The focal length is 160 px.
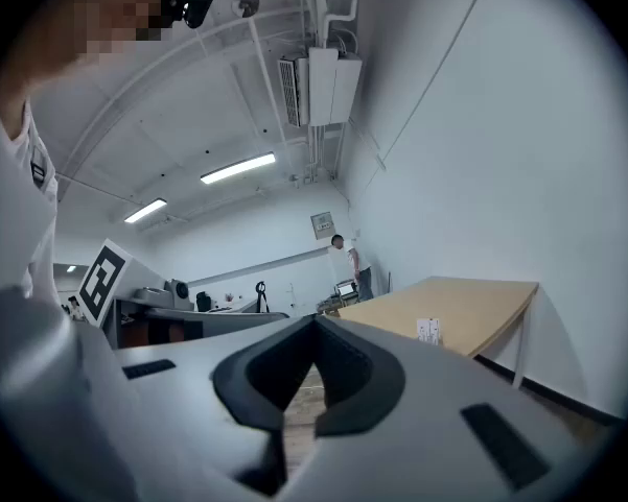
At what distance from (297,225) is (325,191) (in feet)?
3.439

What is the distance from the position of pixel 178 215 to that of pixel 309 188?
338.0cm

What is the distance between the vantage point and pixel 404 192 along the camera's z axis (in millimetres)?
1476

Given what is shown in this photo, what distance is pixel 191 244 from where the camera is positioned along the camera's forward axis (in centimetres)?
347.3

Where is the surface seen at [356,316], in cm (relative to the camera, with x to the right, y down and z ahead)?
(31.1, 48.2, 109.1)

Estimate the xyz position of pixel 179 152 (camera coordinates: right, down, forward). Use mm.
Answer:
(-2282, -1624, 1863)

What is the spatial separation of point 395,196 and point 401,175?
284mm

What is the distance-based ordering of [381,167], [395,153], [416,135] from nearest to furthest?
[416,135] < [395,153] < [381,167]

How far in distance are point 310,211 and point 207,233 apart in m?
2.647

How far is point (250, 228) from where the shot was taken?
348.6 centimetres

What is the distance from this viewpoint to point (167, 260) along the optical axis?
346.4 centimetres

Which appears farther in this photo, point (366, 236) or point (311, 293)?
point (311, 293)

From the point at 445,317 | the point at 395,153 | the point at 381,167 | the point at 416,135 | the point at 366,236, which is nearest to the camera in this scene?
the point at 445,317

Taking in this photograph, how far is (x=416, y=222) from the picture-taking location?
57.19 inches

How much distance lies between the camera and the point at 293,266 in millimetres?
3531

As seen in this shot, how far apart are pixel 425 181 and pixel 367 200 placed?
4.431 ft

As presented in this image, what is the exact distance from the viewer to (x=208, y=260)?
11.385ft

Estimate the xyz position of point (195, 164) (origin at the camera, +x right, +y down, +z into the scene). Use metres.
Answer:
(-2.171, -1.563, 2.227)

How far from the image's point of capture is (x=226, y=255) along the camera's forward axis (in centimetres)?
347.4

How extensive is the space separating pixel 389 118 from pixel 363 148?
762 mm

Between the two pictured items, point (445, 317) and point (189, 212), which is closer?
point (445, 317)

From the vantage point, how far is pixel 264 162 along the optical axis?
210.4 cm

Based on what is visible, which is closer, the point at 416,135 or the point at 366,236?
the point at 416,135
